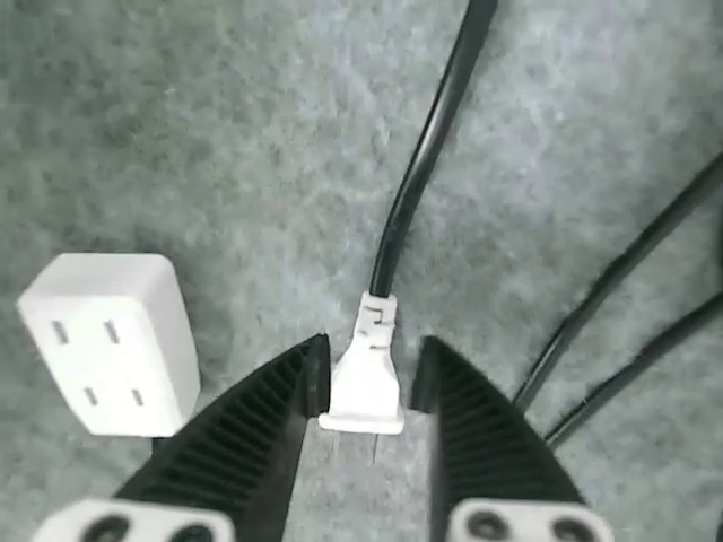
* **farther item, the spot at (42,401) vs the spot at (139,349):** the spot at (42,401)
* **the white outlet socket block near (109,338) z-depth:** 5 in
* **nearer item, the spot at (249,388) vs the white two-prong plug near (364,390):** the spot at (249,388)
* **the spot at (320,348) depth estimate:** 5 in
* **the spot at (478,396) distance from lens:** 4 in
* **deeper of the spot at (586,449) and the spot at (363,259):** the spot at (586,449)
* **the white outlet socket block near (109,338) ↔ the white two-prong plug near (364,390) distance:** 3 in
